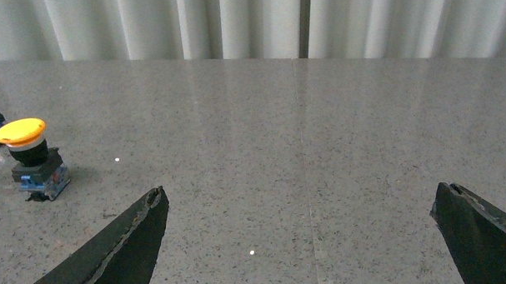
Question: To center the gripper on the yellow cap, go left or right?
Answer: left

Question: how far ahead along the gripper direction is the yellow cap
Answer in cm.
Answer: 17.4 centimeters

